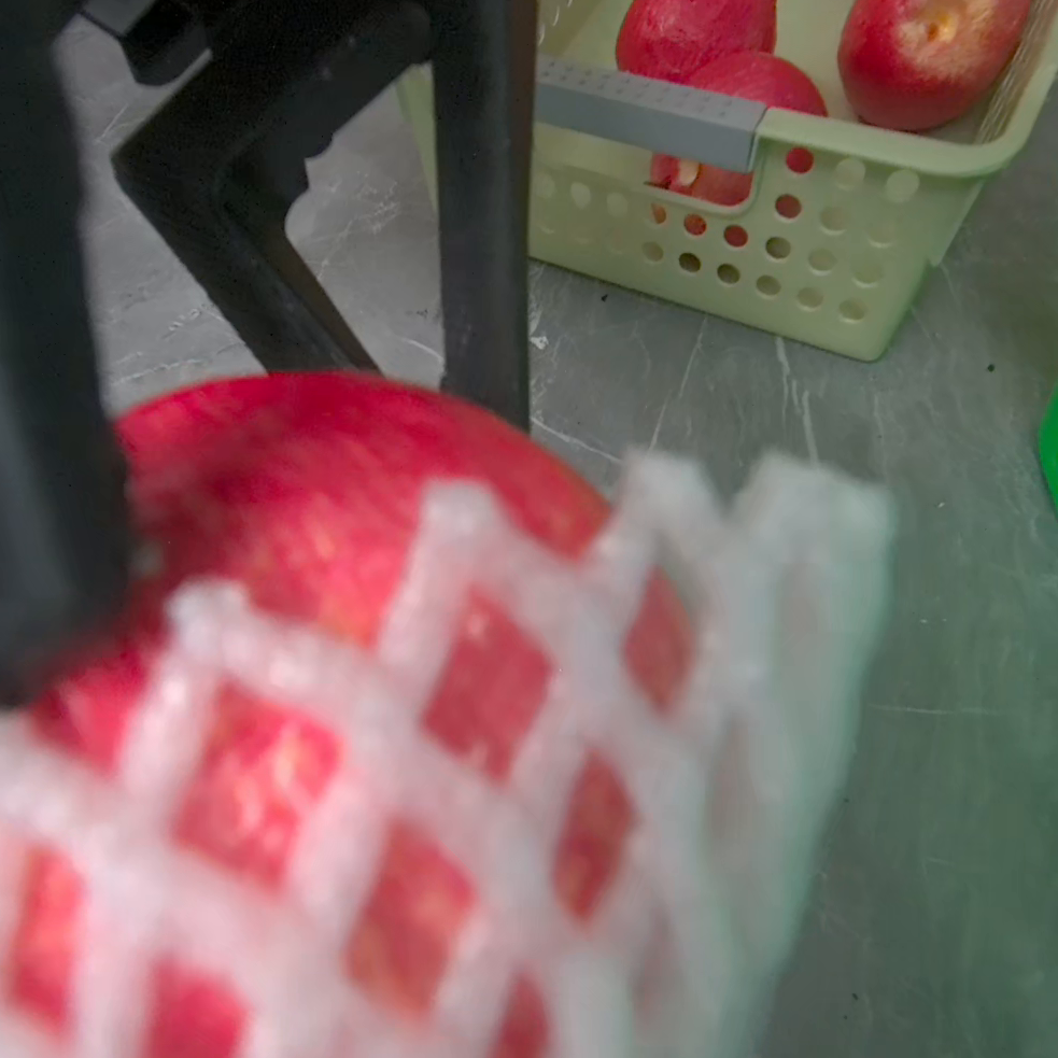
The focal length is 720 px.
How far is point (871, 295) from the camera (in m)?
0.242
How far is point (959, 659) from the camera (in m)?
0.220
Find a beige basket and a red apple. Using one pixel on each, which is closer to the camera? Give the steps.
Beige basket: at (804, 262), depth ≈ 24.5 cm
Red apple: at (696, 19), depth ≈ 28.3 cm
Depths: 24.5 < 28.3
Answer: beige basket
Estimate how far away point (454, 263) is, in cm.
9.4
